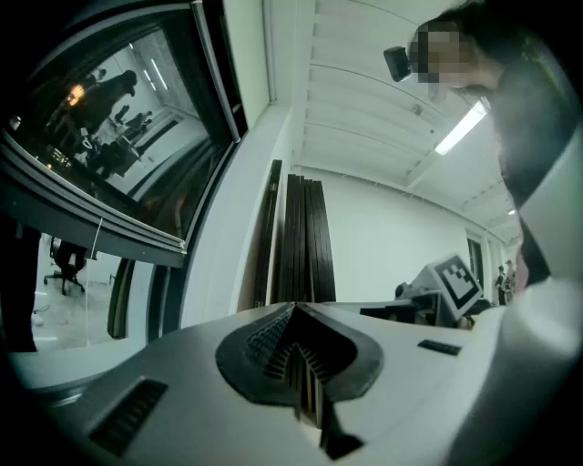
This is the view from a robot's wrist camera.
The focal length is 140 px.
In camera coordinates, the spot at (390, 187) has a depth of two hundred three centimetres.
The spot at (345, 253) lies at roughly one hundred fifty-nine centimetres from the camera.
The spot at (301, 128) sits one hundred forty-six centimetres from the camera.
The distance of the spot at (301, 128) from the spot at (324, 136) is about thirty-six centimetres.
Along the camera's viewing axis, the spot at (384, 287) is one hundred forty-eight centimetres out.
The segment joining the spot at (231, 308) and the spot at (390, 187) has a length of two hundred seventy-four centimetres.
